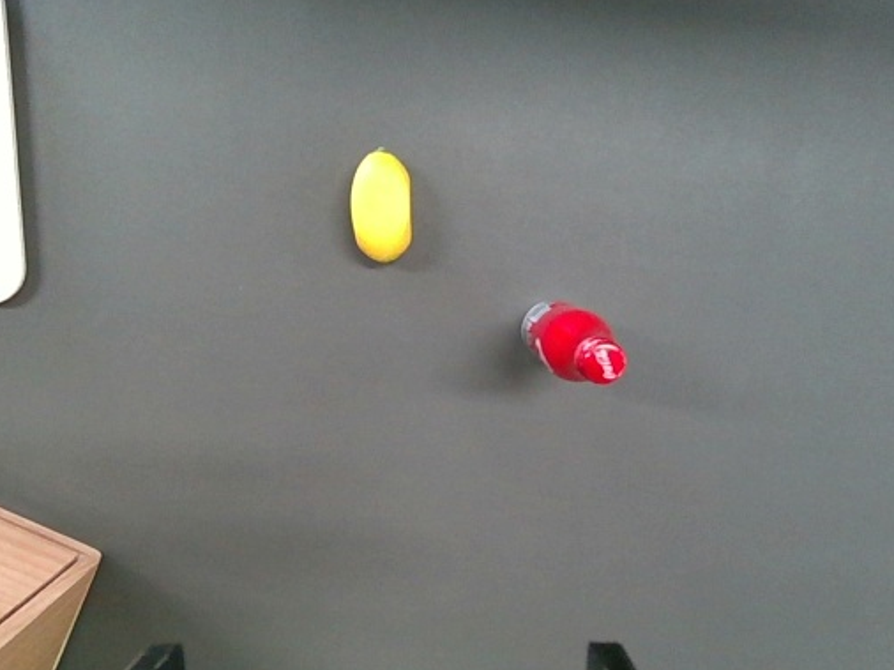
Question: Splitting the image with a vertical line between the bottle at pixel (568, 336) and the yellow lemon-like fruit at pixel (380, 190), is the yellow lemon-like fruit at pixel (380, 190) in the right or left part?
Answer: left

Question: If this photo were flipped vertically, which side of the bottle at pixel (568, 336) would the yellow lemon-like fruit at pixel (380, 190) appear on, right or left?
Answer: left

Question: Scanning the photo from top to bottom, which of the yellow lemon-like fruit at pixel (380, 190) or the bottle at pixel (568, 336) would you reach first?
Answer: the yellow lemon-like fruit

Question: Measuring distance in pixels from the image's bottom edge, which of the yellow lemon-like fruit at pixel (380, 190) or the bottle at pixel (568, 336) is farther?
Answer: the yellow lemon-like fruit

